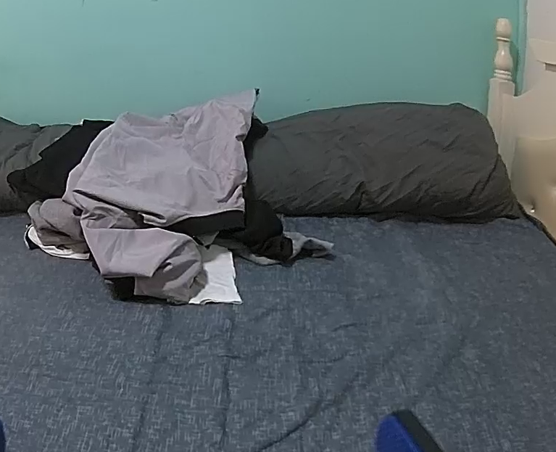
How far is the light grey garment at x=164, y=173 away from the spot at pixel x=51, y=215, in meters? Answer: Around 0.259m.
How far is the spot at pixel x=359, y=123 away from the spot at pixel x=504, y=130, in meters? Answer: Around 0.491m.
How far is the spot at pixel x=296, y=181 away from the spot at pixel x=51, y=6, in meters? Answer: Around 0.902m.
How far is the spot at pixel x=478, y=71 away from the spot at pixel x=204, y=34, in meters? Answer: Around 0.824m.
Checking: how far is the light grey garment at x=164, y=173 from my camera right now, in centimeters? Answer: Around 92.1cm.
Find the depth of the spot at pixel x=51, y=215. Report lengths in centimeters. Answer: Around 85.2cm.
